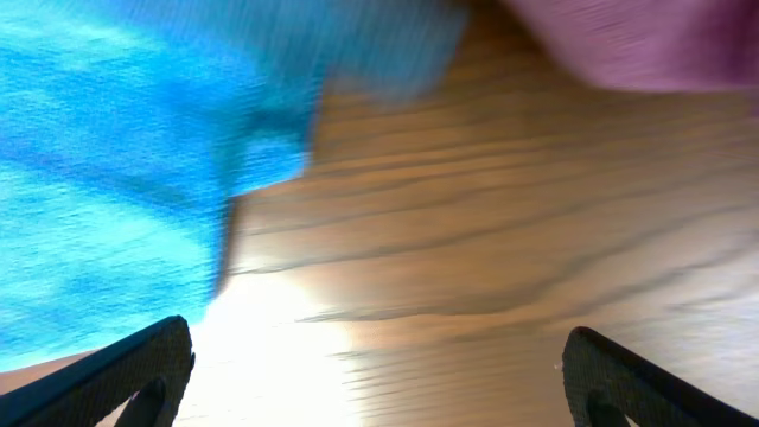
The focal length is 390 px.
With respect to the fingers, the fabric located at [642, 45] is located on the right.
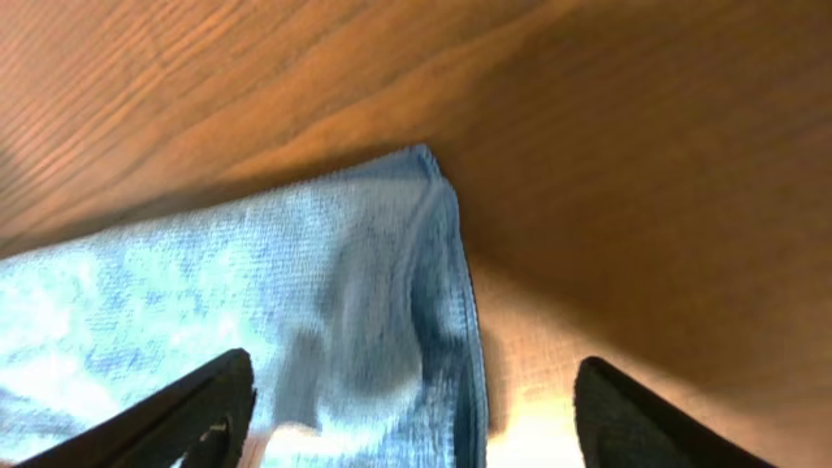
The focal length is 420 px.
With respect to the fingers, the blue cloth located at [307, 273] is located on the left.
